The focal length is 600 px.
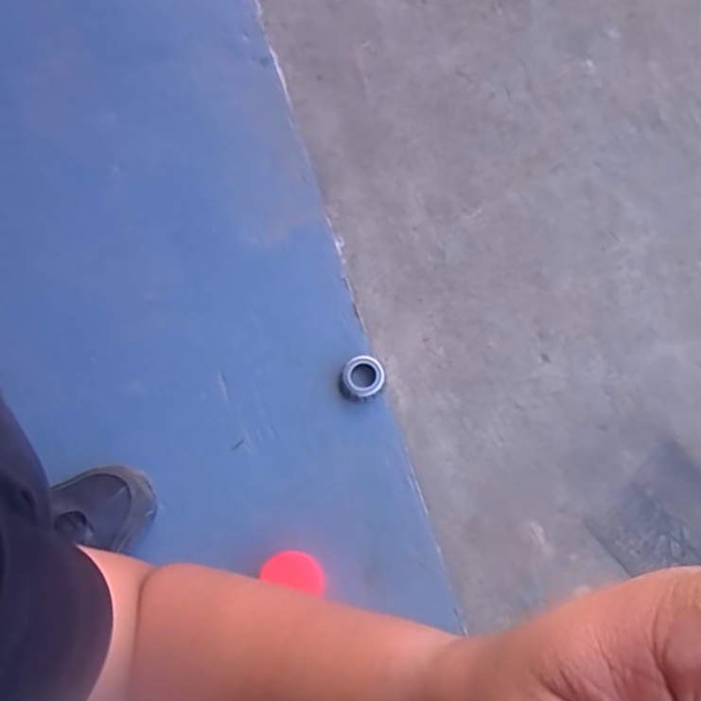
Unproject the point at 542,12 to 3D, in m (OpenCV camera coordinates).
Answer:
(0.283, -0.495, 0.902)

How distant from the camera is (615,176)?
80.6cm

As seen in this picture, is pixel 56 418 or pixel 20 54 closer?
pixel 56 418

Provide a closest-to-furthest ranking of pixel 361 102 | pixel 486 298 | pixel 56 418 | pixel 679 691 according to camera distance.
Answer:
pixel 679 691
pixel 56 418
pixel 486 298
pixel 361 102

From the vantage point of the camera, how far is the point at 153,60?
2.960 ft

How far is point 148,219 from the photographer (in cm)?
78.8

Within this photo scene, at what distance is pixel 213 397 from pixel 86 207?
31.2 cm

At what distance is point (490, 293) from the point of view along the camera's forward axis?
29.67 inches

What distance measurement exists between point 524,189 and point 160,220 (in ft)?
1.573

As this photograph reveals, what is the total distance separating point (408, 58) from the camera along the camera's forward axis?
877 mm

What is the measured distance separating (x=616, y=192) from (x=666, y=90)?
18.5 cm

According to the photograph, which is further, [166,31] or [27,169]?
[166,31]

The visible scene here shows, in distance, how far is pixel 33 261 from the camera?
2.496 ft

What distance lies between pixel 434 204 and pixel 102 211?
0.430 metres

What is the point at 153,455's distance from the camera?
66.9 cm

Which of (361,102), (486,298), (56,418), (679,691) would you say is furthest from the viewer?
(361,102)

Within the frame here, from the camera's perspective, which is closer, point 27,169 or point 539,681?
point 539,681

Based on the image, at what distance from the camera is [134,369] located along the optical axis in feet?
2.350

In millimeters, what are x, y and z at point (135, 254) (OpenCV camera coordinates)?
(-273, -121, 776)

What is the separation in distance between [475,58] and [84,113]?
1.830 ft

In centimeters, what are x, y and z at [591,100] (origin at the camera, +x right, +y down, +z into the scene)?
(33.7, -34.7, 85.0)

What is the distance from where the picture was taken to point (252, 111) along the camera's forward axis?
2.782 feet

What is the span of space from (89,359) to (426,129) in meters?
0.531
